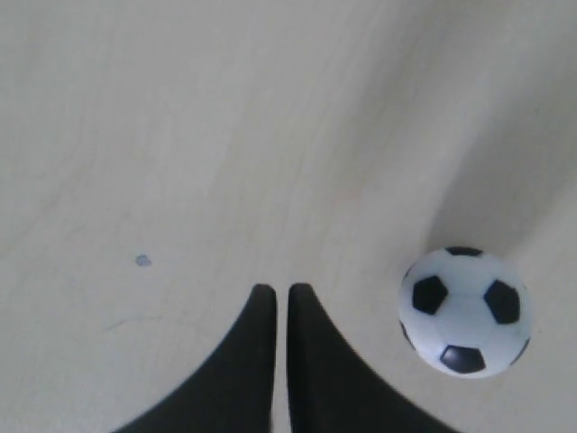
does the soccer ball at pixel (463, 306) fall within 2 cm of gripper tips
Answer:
nope
